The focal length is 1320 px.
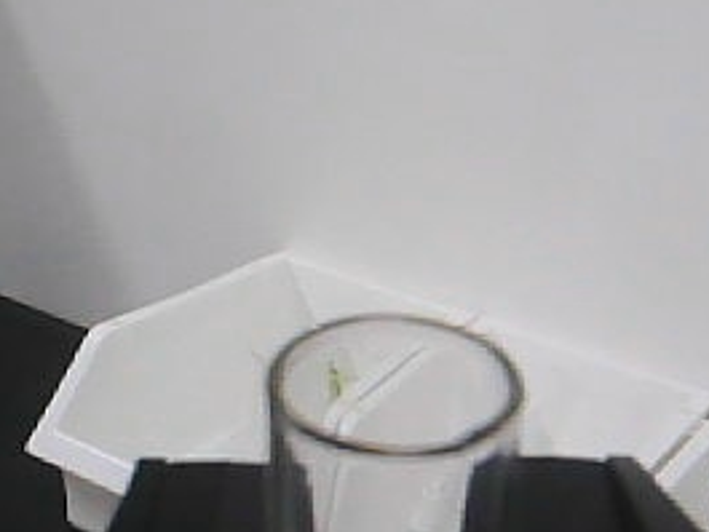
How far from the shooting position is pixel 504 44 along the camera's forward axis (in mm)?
776

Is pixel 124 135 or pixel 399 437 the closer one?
pixel 399 437

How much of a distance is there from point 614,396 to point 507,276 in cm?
9.8

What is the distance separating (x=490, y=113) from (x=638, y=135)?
94 millimetres

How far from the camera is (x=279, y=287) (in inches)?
34.82

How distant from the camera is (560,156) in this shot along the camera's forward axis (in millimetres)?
775

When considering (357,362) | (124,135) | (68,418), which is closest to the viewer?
(357,362)

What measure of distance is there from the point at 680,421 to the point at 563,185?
15.2 cm

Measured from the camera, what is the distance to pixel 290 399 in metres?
0.099

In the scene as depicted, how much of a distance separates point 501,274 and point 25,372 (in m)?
0.358

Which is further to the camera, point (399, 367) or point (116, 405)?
point (116, 405)

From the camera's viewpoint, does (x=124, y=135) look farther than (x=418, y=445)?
Yes

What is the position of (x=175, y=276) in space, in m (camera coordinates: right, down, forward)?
(-0.131, 0.008, 0.970)

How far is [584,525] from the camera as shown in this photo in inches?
4.15

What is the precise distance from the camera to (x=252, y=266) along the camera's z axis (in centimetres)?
87.4

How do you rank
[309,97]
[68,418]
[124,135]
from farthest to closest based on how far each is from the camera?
[124,135] > [309,97] > [68,418]

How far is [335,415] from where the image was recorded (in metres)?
0.102

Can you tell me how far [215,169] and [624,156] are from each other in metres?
0.304

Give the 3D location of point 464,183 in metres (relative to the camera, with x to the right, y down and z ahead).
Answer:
(0.068, -0.052, 0.815)

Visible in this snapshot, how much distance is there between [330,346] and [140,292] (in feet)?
2.978

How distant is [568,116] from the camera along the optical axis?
30.14 inches

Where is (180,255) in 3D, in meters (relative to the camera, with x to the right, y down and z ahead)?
(-0.126, -0.008, 0.962)

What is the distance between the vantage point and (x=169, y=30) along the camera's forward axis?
0.915 m
